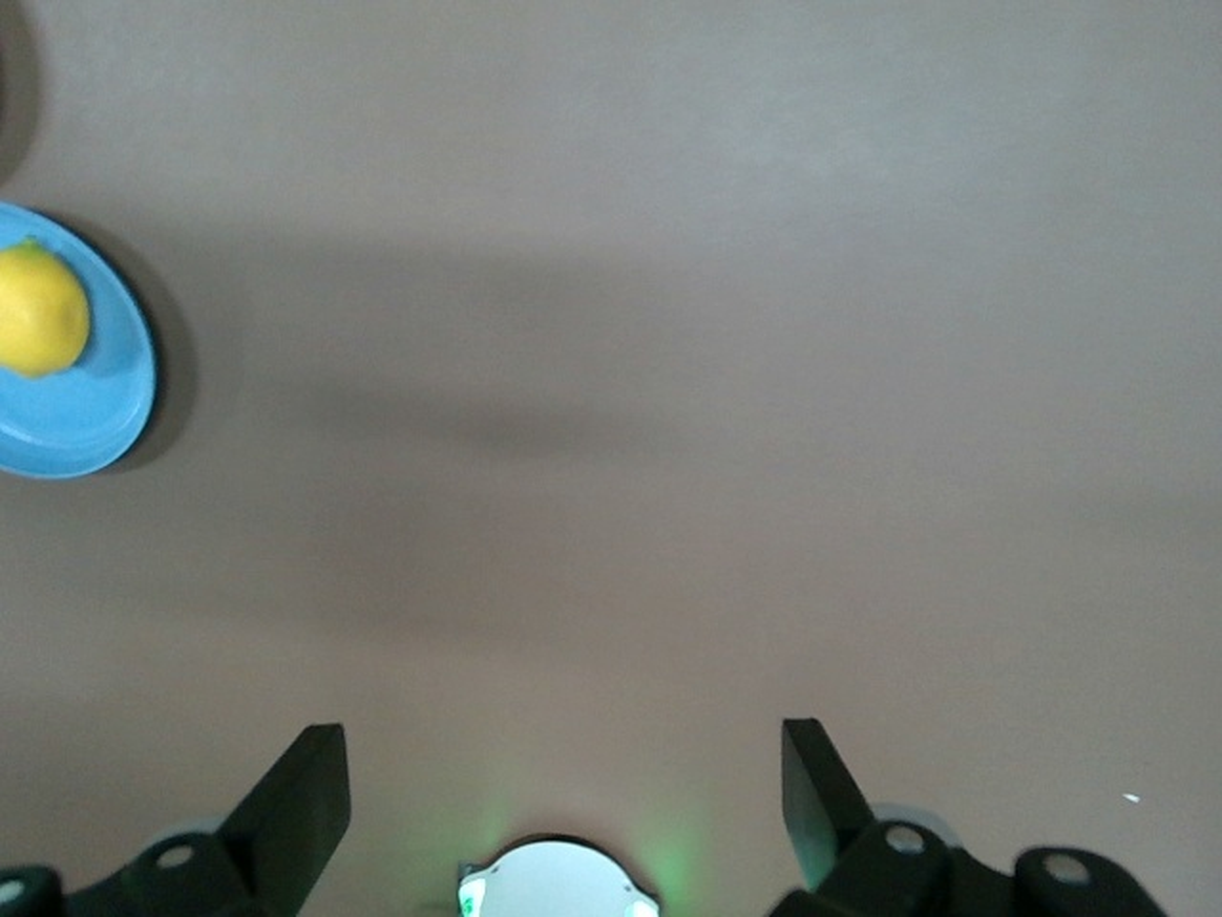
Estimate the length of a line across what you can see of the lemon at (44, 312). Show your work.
Real span ~ 8.6 cm
Opposite edges: (44, 249), (44, 375)
Span in pixels = 375 - 249 = 126 px
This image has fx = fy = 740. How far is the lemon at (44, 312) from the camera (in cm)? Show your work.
Depth = focal length * real span / span in pixels = 740 * 8.6 / 126 = 50.5 cm
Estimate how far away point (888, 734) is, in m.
0.61
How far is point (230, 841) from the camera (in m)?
0.11
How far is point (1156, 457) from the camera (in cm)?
51.3
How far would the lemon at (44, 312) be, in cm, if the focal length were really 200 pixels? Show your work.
Depth = focal length * real span / span in pixels = 200 * 8.6 / 126 = 13.7 cm
